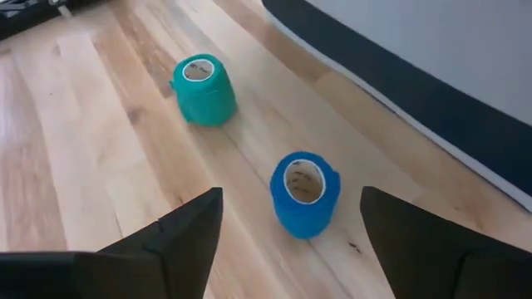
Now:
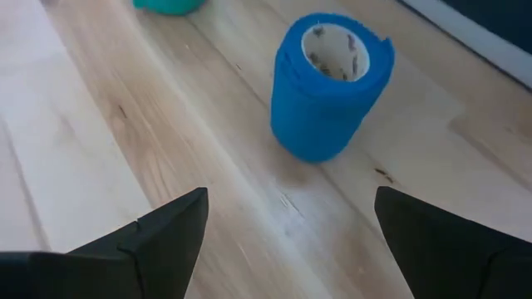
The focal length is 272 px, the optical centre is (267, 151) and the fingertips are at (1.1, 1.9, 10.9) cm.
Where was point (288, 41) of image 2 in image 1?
[276, 173]
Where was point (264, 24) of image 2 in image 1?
[277, 130]
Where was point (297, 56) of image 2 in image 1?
[280, 186]
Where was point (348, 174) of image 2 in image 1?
[329, 246]
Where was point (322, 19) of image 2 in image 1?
[298, 156]
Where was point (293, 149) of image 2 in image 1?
[289, 229]
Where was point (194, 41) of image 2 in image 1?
[227, 147]
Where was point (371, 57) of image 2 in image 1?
[326, 183]
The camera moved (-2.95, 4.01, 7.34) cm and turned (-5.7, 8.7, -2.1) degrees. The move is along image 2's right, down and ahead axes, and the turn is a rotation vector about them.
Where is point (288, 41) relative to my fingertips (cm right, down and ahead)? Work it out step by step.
In image 1: (276, 173)
Lens distortion: small
Without the rotation = (276, 173) rotated by (5.7, -8.7, 2.1) degrees = (234, 145)
Parallax in y = 145 - 41 = 104 px
Pixels from centre = 145 - 151 = -6 px
Depth = (focal length · move down - pixels from centre · move ahead) / parallax = (272 · 4.01 - (-6) · 7.34) / 104 = (1090.72 - (-44.04)) / 104 = 1134.76 / 104 = 10.9 cm
Right of the camera = (x - centre x) · depth / focal length = (288 - 267) · 10.9 / 272 = 0.8 cm
Down from the camera = (y - centre y) · depth / focal length = (41 - 151) · 10.9 / 272 = -4.4 cm
From the fingertips = (right, down, depth) - fingertips = (0.8, -4.4, 10.9) - (1.1, 1.9, 10.9) = (-0.3, -6.3, 0.0) cm
Between the fingers? no
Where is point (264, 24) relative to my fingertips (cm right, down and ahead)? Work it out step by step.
In image 1: (277, 130)
Lens distortion: small
Without the rotation = (277, 130) rotated by (5.7, -8.7, 2.1) degrees = (237, 102)
Parallax in y = 102 - 24 = 78 px
Pixels from centre = 102 - 151 = -49 px
Depth = (focal length · move down - pixels from centre · move ahead) / parallax = (272 · 4.01 - (-49) · 7.34) / 78 = (1090.72 - (-359.66)) / 78 = 1450.38 / 78 = 18.6 cm
Right of the camera = (x - centre x) · depth / focal length = (264 - 267) · 18.6 / 272 = -0.2 cm
Down from the camera = (y - centre y) · depth / focal length = (24 - 151) · 18.6 / 272 = -8.7 cm
From the fingertips = (right, down, depth) - fingertips = (-0.2, -8.7, 18.6) - (1.1, 1.9, 10.9) = (-1.3, -10.6, 7.7) cm
Between the fingers? no
